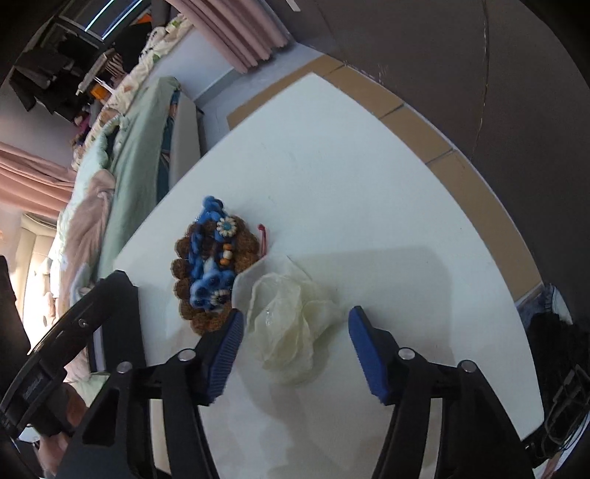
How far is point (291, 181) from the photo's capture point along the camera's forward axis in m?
0.168

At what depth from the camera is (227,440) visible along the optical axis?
0.448ft

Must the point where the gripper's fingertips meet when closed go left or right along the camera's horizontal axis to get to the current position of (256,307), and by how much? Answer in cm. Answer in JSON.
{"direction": "left", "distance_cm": 2.5}

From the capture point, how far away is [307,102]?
0.602ft

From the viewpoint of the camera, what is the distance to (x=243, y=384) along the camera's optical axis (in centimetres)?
14.5

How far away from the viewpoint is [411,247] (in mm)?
114

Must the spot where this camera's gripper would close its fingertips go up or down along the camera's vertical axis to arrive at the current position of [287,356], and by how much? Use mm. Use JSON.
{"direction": "down", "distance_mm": 22}

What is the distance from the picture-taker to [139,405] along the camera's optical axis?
0.170ft

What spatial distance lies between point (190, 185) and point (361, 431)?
287mm

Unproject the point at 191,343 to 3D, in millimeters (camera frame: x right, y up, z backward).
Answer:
(-94, -83, -180)

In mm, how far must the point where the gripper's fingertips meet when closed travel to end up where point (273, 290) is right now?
20

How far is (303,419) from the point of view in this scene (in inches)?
4.62

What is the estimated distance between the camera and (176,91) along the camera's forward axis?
1.010 metres

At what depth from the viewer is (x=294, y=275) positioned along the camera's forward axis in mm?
140

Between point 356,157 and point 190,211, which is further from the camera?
point 190,211

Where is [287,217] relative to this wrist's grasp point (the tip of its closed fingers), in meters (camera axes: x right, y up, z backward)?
(-0.006, 0.062, -0.032)

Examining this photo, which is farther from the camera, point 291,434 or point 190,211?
point 190,211

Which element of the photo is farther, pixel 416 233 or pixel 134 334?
pixel 134 334

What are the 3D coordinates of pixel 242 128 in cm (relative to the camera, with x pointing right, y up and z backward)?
(-5.9, 14.0, -22.3)

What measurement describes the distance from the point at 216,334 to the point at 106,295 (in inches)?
8.68

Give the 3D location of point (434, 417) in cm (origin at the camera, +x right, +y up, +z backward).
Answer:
(7.6, -9.0, -8.1)

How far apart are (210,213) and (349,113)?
13.7cm

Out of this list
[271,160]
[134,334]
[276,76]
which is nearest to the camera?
[271,160]

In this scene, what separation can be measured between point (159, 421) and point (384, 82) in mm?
1098

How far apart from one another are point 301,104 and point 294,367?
0.220 metres

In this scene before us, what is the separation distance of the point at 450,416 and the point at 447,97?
0.675 metres

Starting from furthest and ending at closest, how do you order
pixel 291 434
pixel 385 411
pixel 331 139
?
pixel 331 139 > pixel 291 434 > pixel 385 411
